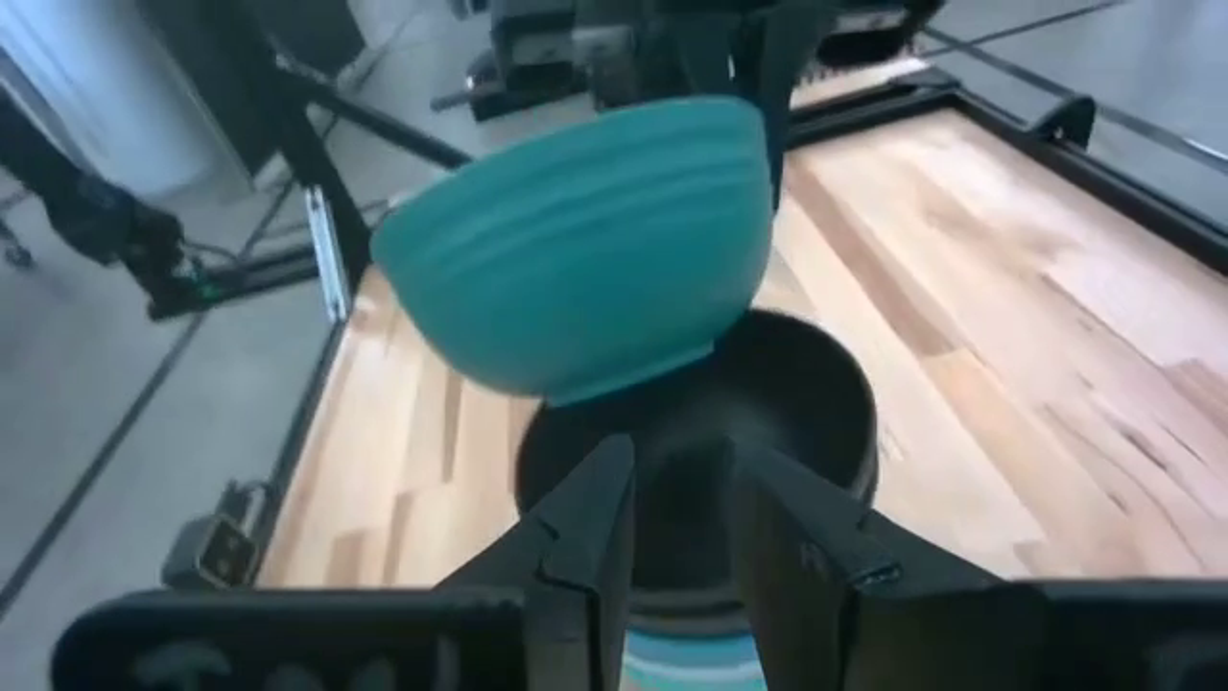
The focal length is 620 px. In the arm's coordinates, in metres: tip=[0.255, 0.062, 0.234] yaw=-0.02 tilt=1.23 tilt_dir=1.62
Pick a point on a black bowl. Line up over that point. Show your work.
Black bowl: at (774, 392)
Where the gripper would land: below the picture
Offset right in the picture ≈ 0.035 m
Offset up in the picture ≈ 0.115 m
Picture right, in the arm's axes = (cos(yaw), sin(yaw)) = (cos(-0.02), sin(-0.02)) = (1.000, -0.020)
Picture up, in the arm's axes = (-sin(yaw), cos(yaw)) = (0.020, 1.000)
Move = offset right * picture right + offset up * picture up = 0.035 * (1.000, -0.020) + 0.115 * (0.020, 1.000) = (0.037, 0.114) m
Goal = tip + move = (0.255, 0.062) + (0.037, 0.114) = (0.292, 0.176) m
Distance to move = sqrt(0.037^2 + 0.114^2) = 0.120 m
Lined up to begin with (within 0.02 m)? 0.120 >= 0.02, so no
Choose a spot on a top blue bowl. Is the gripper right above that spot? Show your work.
Top blue bowl: at (572, 262)
Where the gripper would land: below the picture
Offset right in the picture ≈ -0.023 m
Offset up in the picture ≈ 0.071 m
Picture right, in the arm's axes = (cos(yaw), sin(yaw)) = (cos(-0.02), sin(-0.02)) = (1.000, -0.020)
Picture up, in the arm's axes = (-sin(yaw), cos(yaw)) = (0.020, 1.000)
Move = offset right * picture right + offset up * picture up = -0.023 * (1.000, -0.020) + 0.071 * (0.020, 1.000) = (-0.022, 0.071) m
Goal = tip + move = (0.255, 0.062) + (-0.022, 0.071) = (0.233, 0.133) m
Distance to move = sqrt((-0.022)^2 + 0.071^2) = 0.074 m
Lined up (within 0.02 m)? 0.074 >= 0.02, so no
